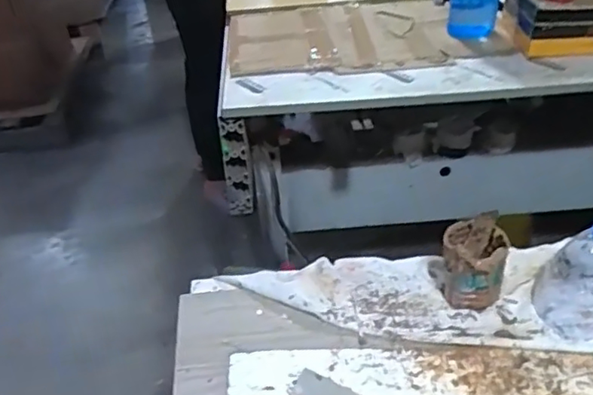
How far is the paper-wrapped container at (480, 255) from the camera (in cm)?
61.4
